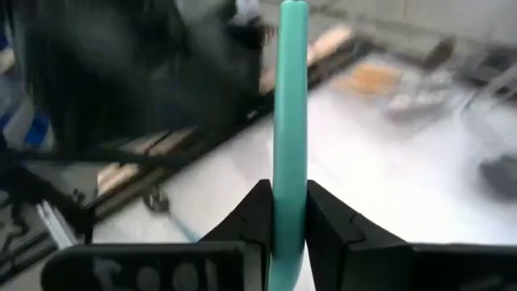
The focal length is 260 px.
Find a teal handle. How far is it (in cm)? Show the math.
Pixel: (289, 162)
Opposite edges: (274, 145), (306, 146)
Span in the image = sqrt((306 - 274)**2 + (146 - 145)**2) = 32 px
Physical span ~ 1.1 cm
Depth = focal length * physical span / span in the image = 260 * 1.1 / 32 = 8.9 cm
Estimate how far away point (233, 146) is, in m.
0.539
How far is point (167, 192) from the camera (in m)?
0.519
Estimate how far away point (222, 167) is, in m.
0.511
